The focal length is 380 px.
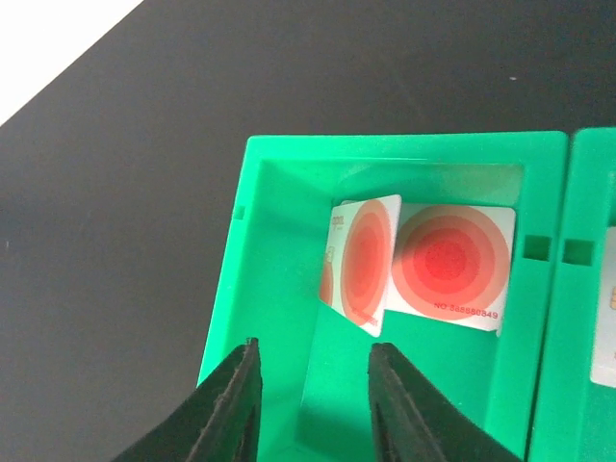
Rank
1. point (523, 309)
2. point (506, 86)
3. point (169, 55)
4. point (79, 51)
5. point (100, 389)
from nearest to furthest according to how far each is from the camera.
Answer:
point (523, 309) → point (506, 86) → point (100, 389) → point (169, 55) → point (79, 51)

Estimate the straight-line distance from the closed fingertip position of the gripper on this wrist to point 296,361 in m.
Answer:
0.12

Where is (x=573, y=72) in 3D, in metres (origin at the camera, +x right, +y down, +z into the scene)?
(0.129, -0.077, 0.179)

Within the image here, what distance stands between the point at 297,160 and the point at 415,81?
0.359ft

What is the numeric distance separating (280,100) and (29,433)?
39.3 centimetres

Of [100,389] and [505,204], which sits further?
[100,389]

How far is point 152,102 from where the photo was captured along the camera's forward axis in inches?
13.72

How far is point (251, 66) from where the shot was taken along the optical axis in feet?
0.95

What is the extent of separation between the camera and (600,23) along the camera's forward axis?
177 mm

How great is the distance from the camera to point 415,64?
221 millimetres

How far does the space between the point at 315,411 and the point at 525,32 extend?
0.23m

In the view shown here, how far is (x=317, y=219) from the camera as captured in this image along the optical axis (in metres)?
0.21

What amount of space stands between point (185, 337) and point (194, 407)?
0.23 m

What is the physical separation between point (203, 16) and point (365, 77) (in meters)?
0.19

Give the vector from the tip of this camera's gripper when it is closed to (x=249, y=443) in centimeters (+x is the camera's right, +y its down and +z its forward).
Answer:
(-1.6, 1.7, -0.6)

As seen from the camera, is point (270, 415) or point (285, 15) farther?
point (285, 15)

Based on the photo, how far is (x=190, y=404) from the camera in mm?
64

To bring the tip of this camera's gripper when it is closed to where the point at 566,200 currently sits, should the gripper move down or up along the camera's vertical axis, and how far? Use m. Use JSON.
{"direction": "up", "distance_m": 0.042}

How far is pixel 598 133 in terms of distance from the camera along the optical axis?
102 mm

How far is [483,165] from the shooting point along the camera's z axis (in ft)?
0.39

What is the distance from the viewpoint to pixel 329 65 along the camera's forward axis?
0.829 ft

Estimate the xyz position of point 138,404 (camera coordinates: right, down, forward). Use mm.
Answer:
(-130, 135, 291)

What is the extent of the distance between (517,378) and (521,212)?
0.155 ft

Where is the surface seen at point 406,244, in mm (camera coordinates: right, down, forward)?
(52, 6, 190)

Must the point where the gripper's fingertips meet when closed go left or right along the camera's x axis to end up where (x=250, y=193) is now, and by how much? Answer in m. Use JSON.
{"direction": "left", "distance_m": 0.026}

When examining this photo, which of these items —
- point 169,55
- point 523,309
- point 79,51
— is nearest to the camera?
point 523,309

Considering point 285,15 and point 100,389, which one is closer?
point 285,15
